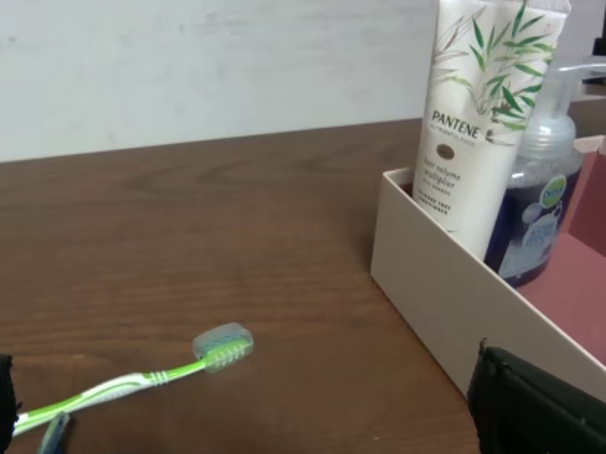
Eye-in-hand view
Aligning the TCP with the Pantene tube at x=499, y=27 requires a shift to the right.
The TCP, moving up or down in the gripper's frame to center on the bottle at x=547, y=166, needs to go 0.04 m down.
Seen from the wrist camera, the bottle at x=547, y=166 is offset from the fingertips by 0.20 m to the right.
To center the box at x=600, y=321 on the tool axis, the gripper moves 0.25 m to the right and 0.14 m down.
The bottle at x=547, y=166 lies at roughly 0.30 m from the camera.
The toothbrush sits 0.23 m from the gripper's fingertips.
